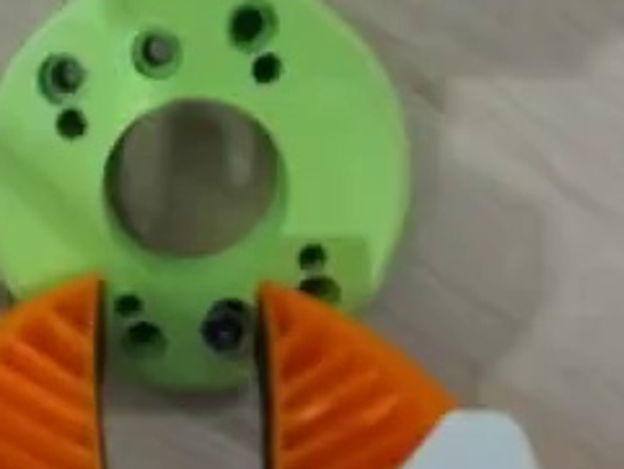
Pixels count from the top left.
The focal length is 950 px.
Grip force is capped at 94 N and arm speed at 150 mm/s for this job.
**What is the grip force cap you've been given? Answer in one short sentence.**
The grip force cap is 94 N.

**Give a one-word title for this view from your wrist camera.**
Ring

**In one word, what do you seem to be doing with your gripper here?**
Grasping

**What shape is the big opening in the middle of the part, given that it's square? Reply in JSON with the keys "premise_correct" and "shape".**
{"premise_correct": false, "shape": "round"}

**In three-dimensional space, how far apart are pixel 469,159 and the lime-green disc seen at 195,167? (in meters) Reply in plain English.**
Around 0.062 m, point to point.

